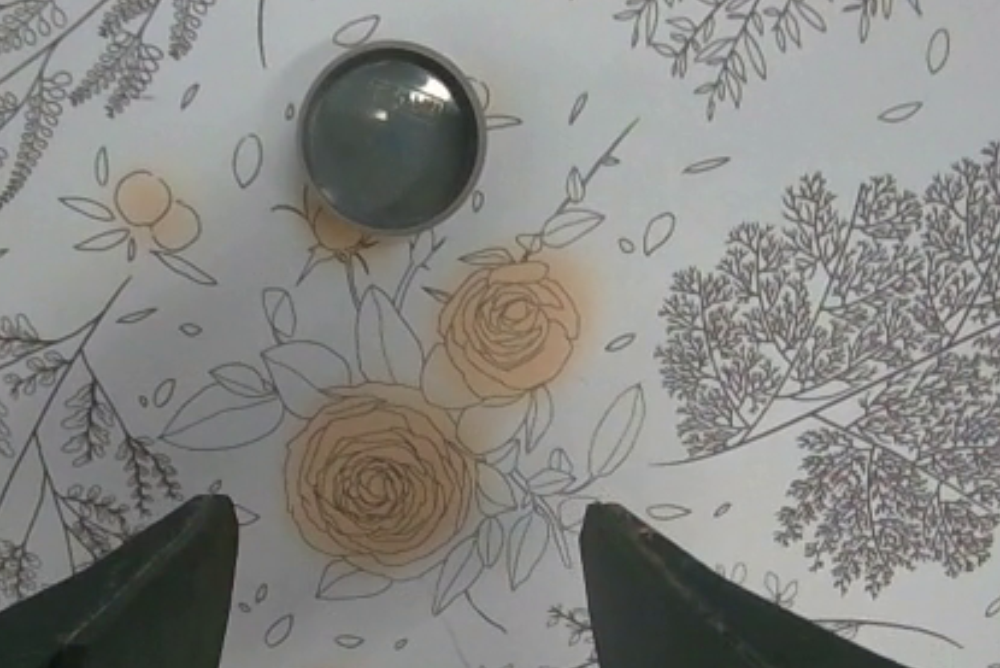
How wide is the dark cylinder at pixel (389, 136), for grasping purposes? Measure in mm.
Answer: I'd estimate 32 mm.
